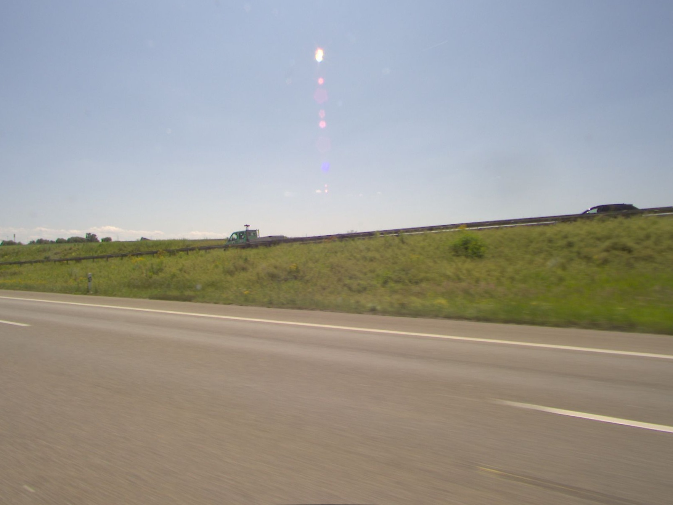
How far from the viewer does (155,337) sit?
841cm

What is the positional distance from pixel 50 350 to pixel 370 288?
14165 mm

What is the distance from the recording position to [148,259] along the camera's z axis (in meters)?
34.2

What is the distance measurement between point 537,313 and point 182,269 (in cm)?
2415

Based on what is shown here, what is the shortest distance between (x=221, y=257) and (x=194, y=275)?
3132 mm

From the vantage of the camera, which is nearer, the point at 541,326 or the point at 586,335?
the point at 586,335

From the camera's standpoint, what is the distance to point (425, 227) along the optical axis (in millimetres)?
26241

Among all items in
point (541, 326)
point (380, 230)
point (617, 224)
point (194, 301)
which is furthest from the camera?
point (380, 230)

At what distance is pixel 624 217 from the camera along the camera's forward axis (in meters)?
21.5

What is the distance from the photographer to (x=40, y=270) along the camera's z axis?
124ft

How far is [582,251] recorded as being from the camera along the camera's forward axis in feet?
61.1

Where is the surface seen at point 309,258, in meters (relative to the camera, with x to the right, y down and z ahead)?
(-1.70, 0.36, 25.52)

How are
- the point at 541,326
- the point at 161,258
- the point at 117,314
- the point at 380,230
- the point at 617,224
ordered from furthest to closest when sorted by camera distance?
the point at 161,258, the point at 380,230, the point at 617,224, the point at 117,314, the point at 541,326

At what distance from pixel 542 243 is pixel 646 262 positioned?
14.9 ft

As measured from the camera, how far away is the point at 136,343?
7.83 metres

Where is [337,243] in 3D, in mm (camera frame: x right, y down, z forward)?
(19, -522, 26802)

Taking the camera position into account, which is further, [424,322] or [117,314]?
[117,314]

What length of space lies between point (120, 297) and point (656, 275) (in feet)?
71.3

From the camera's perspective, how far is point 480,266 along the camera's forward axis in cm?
1925

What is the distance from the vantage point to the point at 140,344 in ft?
25.1

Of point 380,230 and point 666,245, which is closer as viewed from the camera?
point 666,245

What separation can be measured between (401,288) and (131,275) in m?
21.5

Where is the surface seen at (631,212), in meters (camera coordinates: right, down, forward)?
(15.03, -1.95, 21.45)
